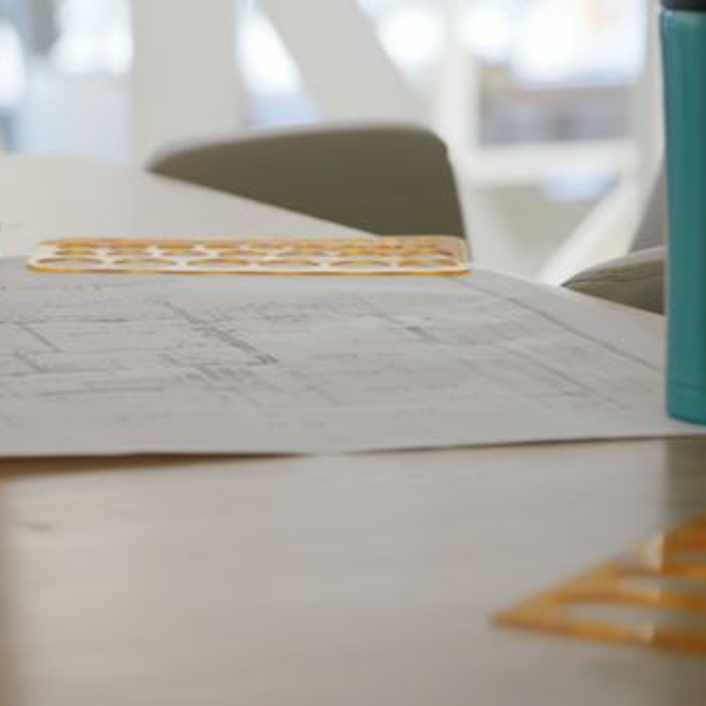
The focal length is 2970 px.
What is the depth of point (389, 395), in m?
1.303
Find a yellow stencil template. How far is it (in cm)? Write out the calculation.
Position in the image: (260, 257)
Edges: (34, 257), (468, 257)
Apparent size = 468 - 34 = 434 px
Actual size ≈ 24.0 cm
Depth = focal length · actual size / apparent size = 2970 · 24.0 / 434 = 164.2 cm
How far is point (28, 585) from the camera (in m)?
1.095
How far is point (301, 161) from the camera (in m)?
2.198
